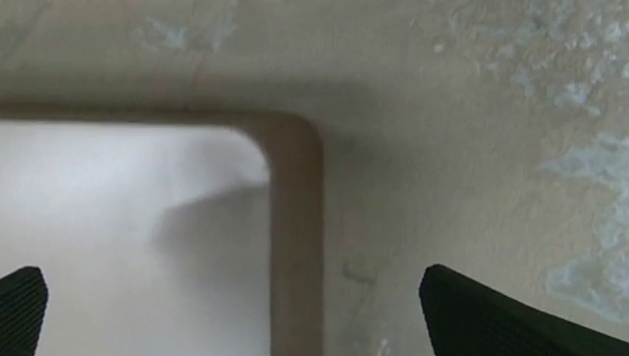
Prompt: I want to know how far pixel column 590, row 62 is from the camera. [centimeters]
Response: 19.7

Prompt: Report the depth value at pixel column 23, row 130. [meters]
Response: 0.179

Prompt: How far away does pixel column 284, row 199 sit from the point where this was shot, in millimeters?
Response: 179

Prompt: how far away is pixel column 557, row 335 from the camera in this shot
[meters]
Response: 0.100

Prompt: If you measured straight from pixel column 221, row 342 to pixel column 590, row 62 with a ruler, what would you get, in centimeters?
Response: 13.7

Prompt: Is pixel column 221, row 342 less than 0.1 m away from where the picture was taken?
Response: nope

